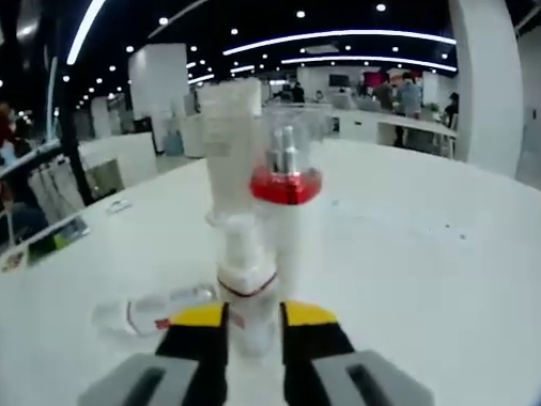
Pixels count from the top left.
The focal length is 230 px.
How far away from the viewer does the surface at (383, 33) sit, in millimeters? The depth is 3137 millimeters.
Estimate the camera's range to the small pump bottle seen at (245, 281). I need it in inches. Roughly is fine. It's about 4 inches away.
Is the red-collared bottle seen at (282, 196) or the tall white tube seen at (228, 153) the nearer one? The red-collared bottle is in front.
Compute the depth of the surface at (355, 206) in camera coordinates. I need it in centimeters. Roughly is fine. It's about 36 centimeters away.
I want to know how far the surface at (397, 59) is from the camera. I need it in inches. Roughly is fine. It's about 160 inches away.
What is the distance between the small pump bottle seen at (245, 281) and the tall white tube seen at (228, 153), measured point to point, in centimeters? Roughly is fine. roughly 9 centimeters
